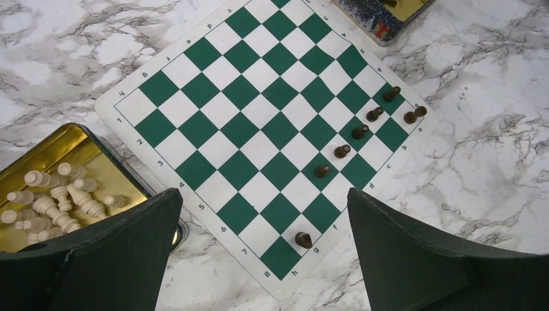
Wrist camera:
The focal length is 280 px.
Q1. Relative to the gripper, how far over to the left or right is the dark brown pawn seen at (410, 116)? Reply in plain English.
A1. Best guess: 19.3cm to the right.

Q2. Could you estimate how far the board seen at (233, 113) is from the camera? Reply in plain English.
A2. Maybe 36.3cm.

Q3. Along the gripper's forward direction, how far do the fingertips have left to the dark brown pawn seen at (410, 116)? Reply in plain English.
A3. I'd say 20.9cm.

Q4. how far do the fingers have to go forward to get to the gold tin seen at (71, 146)
Reply in plain English.
A4. Approximately 13.6cm.

Q5. Is the gold tin seen at (71, 146) to your left, gripper-wise? (yes/no)
A5. yes

